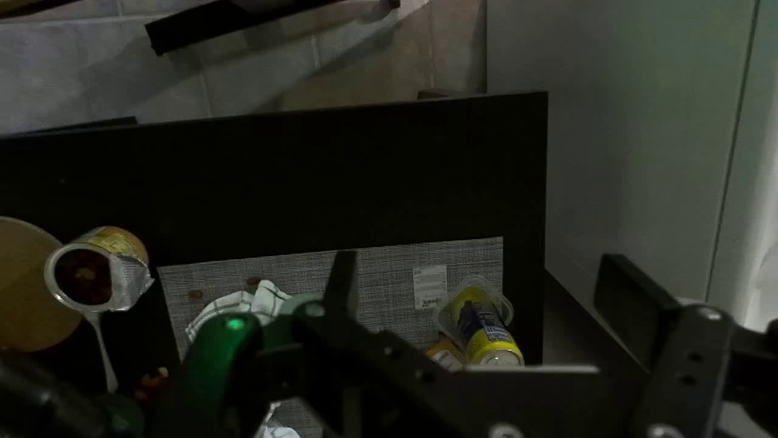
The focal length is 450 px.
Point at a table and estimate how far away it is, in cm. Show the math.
Position in the image: (274, 195)
Opposite edges: (35, 223), (544, 227)
Apparent size = sqrt((544 - 35)**2 + (227 - 223)**2) = 509 px
True size ~ 63.2 cm
Depth = focal length * true size / apparent size = 450 * 63.2 / 509 = 55.9 cm
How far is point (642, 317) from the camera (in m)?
0.13
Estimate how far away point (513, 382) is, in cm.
9.2
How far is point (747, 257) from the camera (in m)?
0.45
